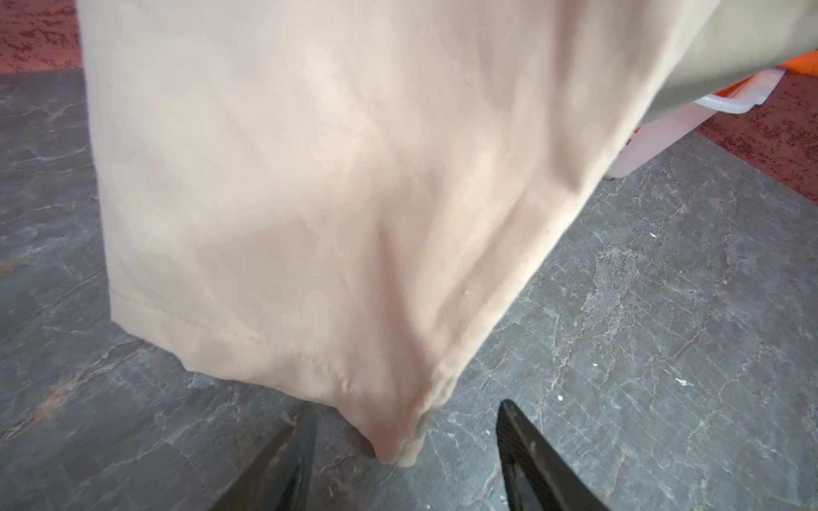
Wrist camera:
Q1. Please say distance from gripper finger tip until the white perforated basket seen at (655,132). Answer in a sentence.
A1. The distance separating the white perforated basket seen at (655,132) from the fingertips is 0.320 m.

